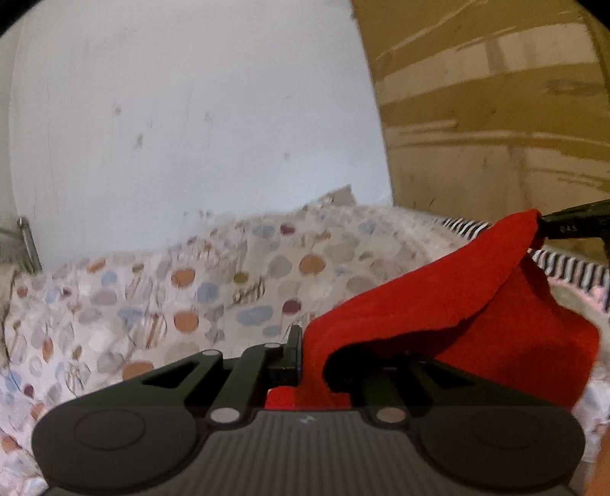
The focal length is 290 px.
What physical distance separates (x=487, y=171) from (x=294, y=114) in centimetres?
103.3

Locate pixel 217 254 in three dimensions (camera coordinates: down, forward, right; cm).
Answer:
(-2.6, 66.0, -22.1)

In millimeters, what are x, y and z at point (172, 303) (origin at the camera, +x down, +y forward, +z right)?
(80, 550, -290)

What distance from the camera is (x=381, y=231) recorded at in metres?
0.75

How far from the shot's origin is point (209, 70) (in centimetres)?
120.2

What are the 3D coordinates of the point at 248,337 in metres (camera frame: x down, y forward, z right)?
(0.125, 0.477, -0.106)

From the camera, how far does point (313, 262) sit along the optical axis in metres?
0.64

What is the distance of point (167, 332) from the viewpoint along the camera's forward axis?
0.48 m

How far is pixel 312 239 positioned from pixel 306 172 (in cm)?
91.4

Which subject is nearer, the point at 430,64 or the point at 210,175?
the point at 430,64

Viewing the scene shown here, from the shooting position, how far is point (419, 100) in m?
1.14

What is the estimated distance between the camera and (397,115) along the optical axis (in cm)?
135.4

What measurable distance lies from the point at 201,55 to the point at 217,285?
1379 millimetres

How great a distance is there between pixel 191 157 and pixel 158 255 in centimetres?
87.9

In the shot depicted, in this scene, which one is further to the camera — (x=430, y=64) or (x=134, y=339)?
(x=430, y=64)

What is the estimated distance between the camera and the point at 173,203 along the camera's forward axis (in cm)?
136.5

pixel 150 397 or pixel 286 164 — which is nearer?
pixel 150 397

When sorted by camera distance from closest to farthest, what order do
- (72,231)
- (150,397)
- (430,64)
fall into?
(150,397), (430,64), (72,231)

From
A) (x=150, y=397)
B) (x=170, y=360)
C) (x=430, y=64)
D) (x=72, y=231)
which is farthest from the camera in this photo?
(x=72, y=231)

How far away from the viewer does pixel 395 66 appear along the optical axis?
1186 millimetres

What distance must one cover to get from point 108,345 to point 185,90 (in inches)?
53.92

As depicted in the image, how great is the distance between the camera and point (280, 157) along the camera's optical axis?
1455 millimetres

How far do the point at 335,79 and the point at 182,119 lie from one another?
89.5 cm
